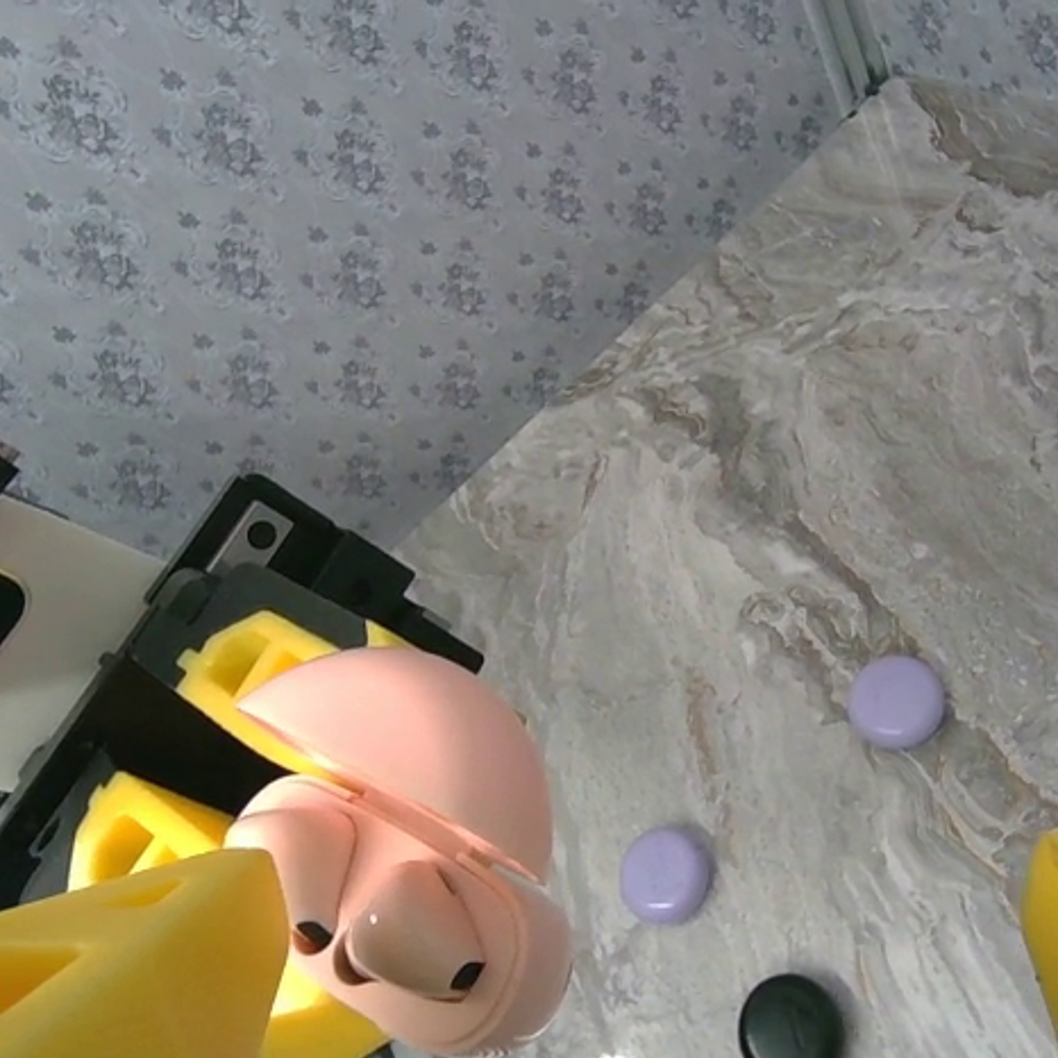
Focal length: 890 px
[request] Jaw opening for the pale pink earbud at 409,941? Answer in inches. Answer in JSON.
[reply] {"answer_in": 0.6}
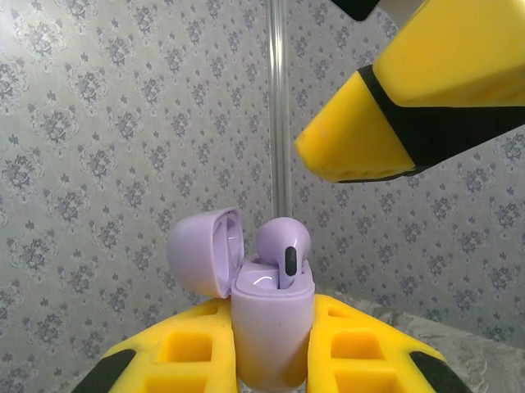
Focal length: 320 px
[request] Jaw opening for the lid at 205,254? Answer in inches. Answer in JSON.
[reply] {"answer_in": 0.8}
